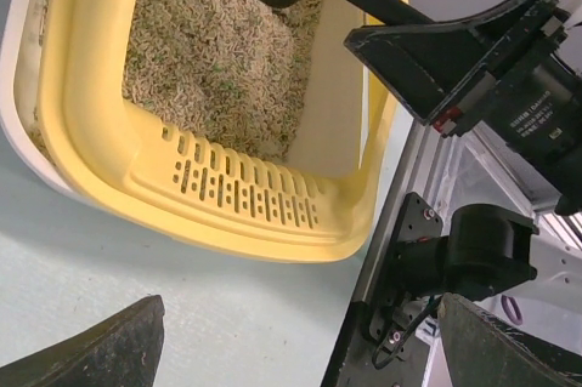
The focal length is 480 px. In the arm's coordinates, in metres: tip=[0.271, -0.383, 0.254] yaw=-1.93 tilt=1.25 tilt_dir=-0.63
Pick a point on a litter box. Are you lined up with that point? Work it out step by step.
Litter box: at (126, 163)
Spot straight below the gripper: (92, 337)
Error right in the picture ≈ -0.017 m (measured in the arm's xy plane; from this camera angle, the point appears right of the landing spot)
Error up in the picture ≈ 0.091 m
Picture right, in the arm's axes = (cos(yaw), sin(yaw)) = (cos(-1.93), sin(-1.93)) = (-0.352, -0.936)
Picture up, in the arm's axes = (-sin(yaw), cos(yaw)) = (0.936, -0.352)
Move = error right × picture right + error up × picture up = -0.017 × (-0.352, -0.936) + 0.091 × (0.936, -0.352) = (0.091, -0.016) m
New position = tip + move = (0.271, -0.383) + (0.091, -0.016) = (0.362, -0.399) m
Distance to move = √(0.091² + (-0.016)²) = 0.092 m
Lined up (within 0.02 m)? 0.092 ≥ 0.02, so no
